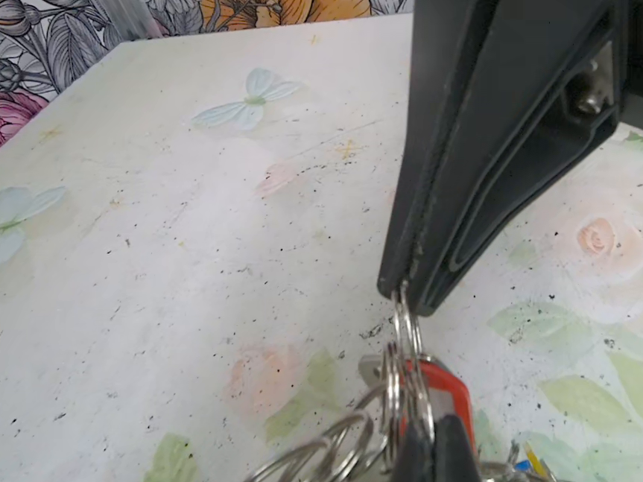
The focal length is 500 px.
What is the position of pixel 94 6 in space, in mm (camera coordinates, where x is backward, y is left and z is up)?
(-792, 323, 327)

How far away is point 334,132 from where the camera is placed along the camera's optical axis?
473mm

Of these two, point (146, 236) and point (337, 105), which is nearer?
point (146, 236)

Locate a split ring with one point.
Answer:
[407, 334]

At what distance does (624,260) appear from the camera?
28.7 centimetres

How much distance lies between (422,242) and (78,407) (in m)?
0.314

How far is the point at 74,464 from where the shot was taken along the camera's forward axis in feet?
1.107

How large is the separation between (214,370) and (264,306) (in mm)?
46

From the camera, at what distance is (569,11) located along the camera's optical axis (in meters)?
0.084

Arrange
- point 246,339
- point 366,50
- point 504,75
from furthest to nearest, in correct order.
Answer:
point 366,50, point 246,339, point 504,75

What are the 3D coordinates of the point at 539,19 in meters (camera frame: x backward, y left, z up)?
(-0.088, -0.043, 0.041)

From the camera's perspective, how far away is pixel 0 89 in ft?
2.261

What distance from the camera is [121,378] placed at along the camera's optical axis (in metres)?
0.366

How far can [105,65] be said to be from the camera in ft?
2.390

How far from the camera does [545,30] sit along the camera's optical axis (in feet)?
0.287

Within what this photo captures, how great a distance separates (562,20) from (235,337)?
30.3 cm

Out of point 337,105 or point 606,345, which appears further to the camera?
point 337,105

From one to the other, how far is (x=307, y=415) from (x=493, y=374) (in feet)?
0.345
